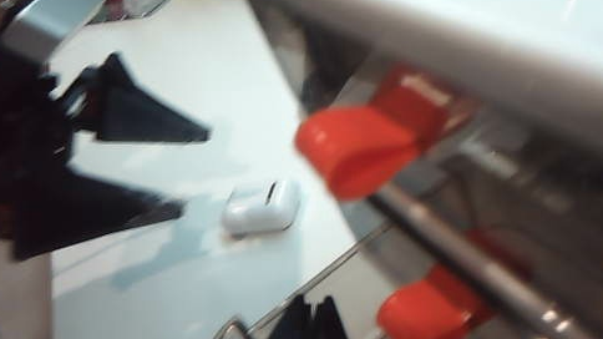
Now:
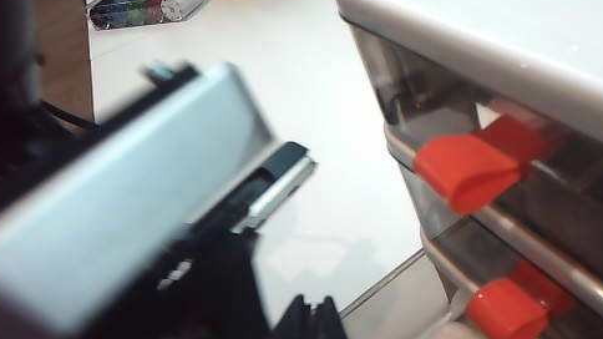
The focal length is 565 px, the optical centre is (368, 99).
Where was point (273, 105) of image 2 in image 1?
[233, 100]
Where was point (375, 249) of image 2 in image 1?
[331, 245]
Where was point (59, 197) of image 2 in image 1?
out of view
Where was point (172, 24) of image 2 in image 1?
[134, 20]
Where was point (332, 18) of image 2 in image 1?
hidden
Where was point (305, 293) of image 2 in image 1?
[258, 293]
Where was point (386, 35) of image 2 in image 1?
out of view
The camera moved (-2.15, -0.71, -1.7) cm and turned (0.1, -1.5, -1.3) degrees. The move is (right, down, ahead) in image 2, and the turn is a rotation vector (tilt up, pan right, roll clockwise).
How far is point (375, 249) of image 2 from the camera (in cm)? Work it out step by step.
Same point in image 1: (331, 245)
Lens distortion: small
With the camera's turn undone = (331, 245) rotated by (-0.1, 1.5, 1.3) degrees = (343, 245)
Parallax in x = 343 - 375 = -32 px
Pixels from centre = 343 - 368 = -25 px
Depth = (focal length * move right - pixels from centre * move ahead) / parallax = (565 * (-2.15) - (-25) * (-1.7)) / (-32) = (-1214.75 - 42.5) / (-32) = -1257.25 / (-32) = 39.3 cm
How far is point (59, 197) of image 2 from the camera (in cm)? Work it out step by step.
Same point in image 1: out of view, so can't triangulate
Depth by eye ~ 10.1 cm
